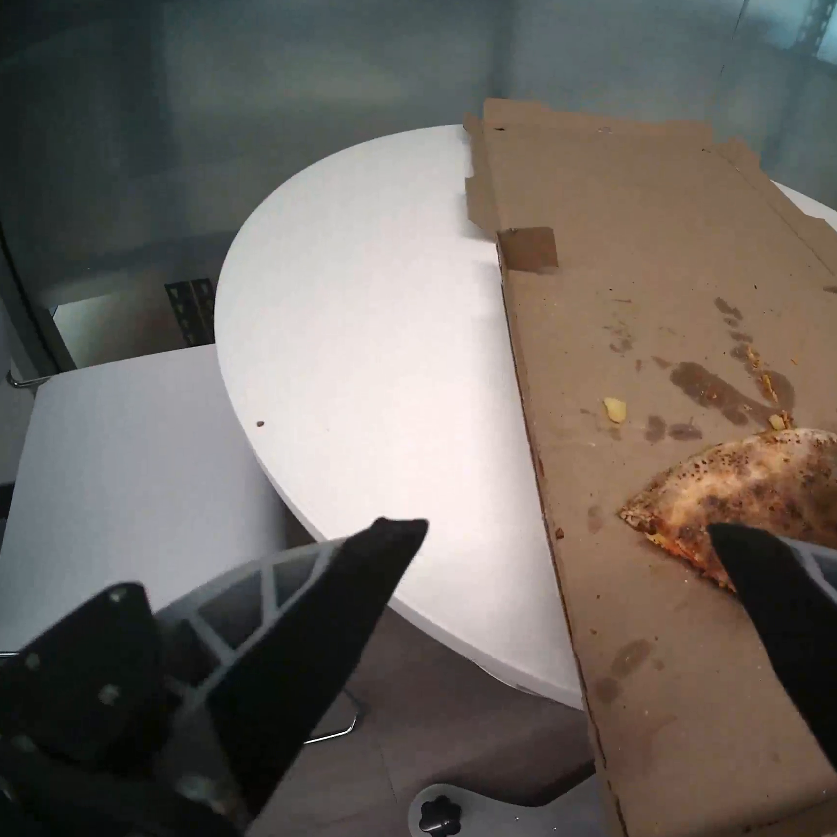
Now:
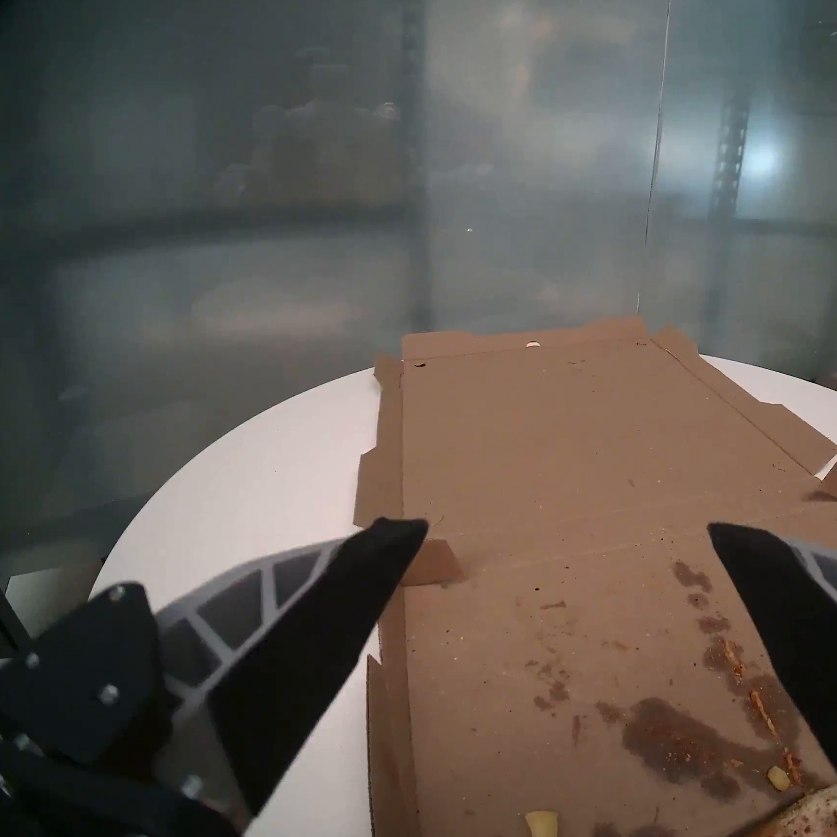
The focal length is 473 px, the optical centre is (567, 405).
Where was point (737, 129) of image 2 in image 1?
out of view
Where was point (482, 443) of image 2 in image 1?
[562, 194]
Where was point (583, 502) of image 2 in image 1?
[647, 248]
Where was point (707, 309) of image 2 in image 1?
[770, 143]
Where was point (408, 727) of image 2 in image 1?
[520, 342]
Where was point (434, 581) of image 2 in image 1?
[533, 269]
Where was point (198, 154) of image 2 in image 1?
out of view
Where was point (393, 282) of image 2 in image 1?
[478, 49]
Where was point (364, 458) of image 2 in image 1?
[468, 181]
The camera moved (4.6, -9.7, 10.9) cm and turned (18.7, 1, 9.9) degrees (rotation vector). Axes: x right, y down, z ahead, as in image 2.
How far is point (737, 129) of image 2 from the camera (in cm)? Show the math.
Same point in image 1: out of view, so can't triangulate
Depth by eye ≈ 97.1 cm
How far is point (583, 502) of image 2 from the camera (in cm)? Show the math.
Same point in image 1: (647, 248)
Lens distortion: small
Without the rotation = (647, 248) rotated by (-18.7, -1, -9.9) degrees = (621, 397)
Disparity in y = 397 − 502 = -105 px
Pixels from centre = 397 − 405 = -8 px
Depth = (focal length × move down − pixels from centre × move ahead) ÷ disparity = (473 × (-9.7) − (-8) × 10.9) ÷ (-105) = (-4588.1 − (-87.2)) ÷ (-105) = -4500.9 ÷ (-105) = 42.9 cm
